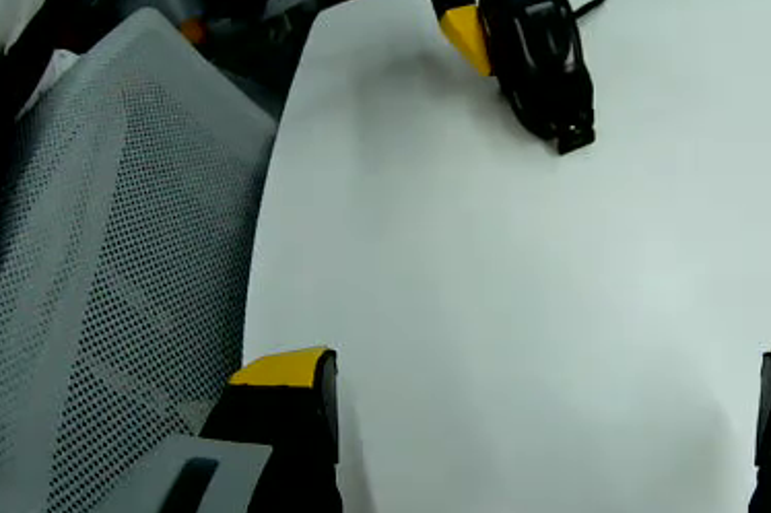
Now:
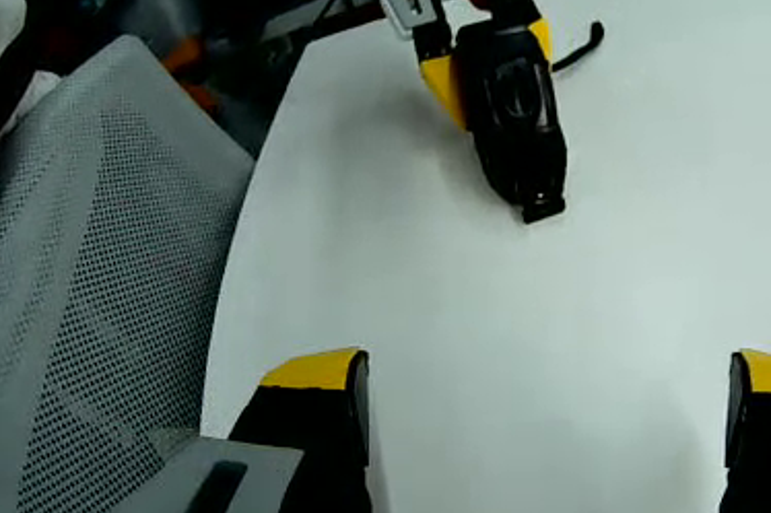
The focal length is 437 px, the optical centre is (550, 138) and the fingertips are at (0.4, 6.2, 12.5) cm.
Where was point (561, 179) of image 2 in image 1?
[590, 113]
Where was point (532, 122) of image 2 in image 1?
[561, 61]
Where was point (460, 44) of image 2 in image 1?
out of view
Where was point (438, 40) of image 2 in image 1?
out of view
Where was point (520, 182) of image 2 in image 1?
[552, 119]
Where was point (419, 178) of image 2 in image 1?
[441, 125]
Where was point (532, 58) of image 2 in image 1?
[558, 2]
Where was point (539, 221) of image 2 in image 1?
[571, 152]
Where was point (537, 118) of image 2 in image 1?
[565, 57]
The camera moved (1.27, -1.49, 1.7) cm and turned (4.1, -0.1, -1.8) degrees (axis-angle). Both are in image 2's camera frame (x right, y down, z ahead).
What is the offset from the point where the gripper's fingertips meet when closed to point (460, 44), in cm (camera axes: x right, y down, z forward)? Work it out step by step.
Same point in image 1: out of view, so can't triangulate
Depth ≈ 24.0 cm
Right of the camera ≈ -5.1 cm
Down from the camera ≈ -5.3 cm
From the fingertips = (right, down, depth) − fingertips = (-5.1, -5.3, 24.0) − (0.4, 6.2, 12.5) = (-5.5, -11.5, 11.5) cm
Between the fingers? no
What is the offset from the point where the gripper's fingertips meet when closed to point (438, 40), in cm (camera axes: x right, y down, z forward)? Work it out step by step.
Same point in image 1: out of view, so can't triangulate
Depth ≈ 25.6 cm
Right of the camera ≈ -6.9 cm
Down from the camera ≈ -6.0 cm
From the fingertips = (right, down, depth) − fingertips = (-6.9, -6.0, 25.6) − (0.4, 6.2, 12.5) = (-7.3, -12.2, 13.1) cm
Between the fingers? no
